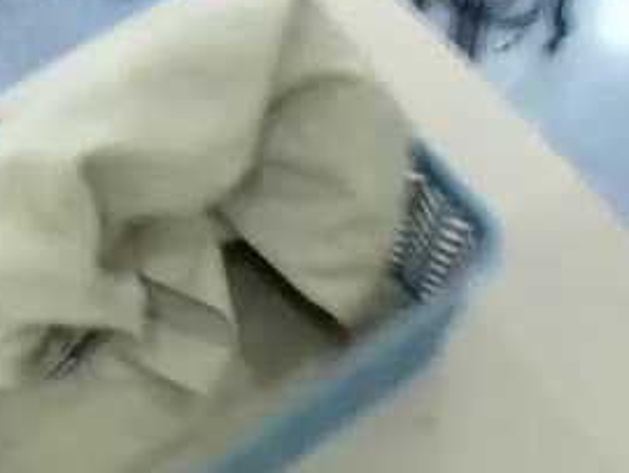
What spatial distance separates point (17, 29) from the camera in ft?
5.220

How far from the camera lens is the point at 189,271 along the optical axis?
401 mm

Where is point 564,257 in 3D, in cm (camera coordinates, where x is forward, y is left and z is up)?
(54.1, -16.4, -1.1)

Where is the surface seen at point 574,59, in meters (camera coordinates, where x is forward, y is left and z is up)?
(1.639, -0.519, 0.368)

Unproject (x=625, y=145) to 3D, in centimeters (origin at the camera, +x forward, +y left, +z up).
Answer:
(151.3, -57.9, 18.2)

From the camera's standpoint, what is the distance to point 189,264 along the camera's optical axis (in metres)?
0.402

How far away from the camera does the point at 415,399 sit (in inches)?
19.79

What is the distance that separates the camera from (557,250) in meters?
0.545

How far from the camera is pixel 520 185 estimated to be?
1.904 feet

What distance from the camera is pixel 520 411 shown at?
19.17 inches

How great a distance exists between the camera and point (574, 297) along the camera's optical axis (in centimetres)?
52.2

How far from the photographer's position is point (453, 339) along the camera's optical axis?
517 mm
